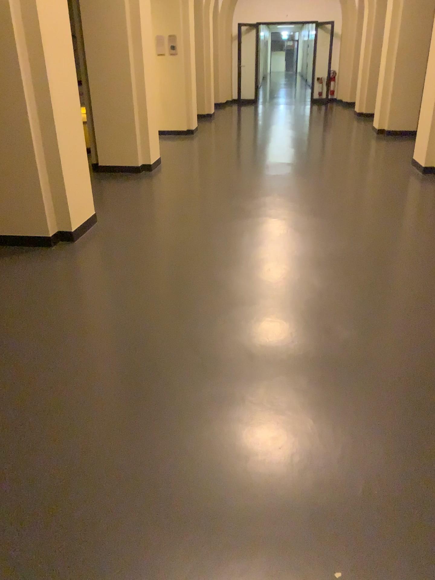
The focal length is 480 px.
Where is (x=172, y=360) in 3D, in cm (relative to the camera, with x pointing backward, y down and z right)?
(-241, 38, -22)

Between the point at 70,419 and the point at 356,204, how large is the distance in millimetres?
3661

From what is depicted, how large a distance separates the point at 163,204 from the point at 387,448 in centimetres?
350

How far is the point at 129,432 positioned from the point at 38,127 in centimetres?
261

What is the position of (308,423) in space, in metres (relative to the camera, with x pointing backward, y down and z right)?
(-1.99, 0.58, 0.38)

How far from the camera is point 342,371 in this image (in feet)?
7.57

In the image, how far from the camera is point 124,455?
72.3 inches

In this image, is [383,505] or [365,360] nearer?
[383,505]

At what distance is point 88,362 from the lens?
7.87 feet

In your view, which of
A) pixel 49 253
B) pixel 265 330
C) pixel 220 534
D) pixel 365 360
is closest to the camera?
pixel 220 534

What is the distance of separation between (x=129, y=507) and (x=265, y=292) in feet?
5.69

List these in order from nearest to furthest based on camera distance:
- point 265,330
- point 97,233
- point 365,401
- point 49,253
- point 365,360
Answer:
point 365,401, point 365,360, point 265,330, point 49,253, point 97,233

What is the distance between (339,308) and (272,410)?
103 centimetres

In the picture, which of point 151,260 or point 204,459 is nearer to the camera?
point 204,459

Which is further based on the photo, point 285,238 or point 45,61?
point 285,238

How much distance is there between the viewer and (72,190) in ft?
13.2

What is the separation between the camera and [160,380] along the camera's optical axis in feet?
7.42

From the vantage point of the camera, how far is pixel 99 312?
2.87 meters

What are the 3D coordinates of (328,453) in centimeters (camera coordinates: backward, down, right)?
(-184, 65, 43)

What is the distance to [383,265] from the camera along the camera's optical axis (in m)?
3.45

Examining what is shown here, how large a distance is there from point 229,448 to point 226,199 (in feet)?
11.1

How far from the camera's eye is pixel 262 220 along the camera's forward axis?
436cm

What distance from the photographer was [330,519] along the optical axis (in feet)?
5.18
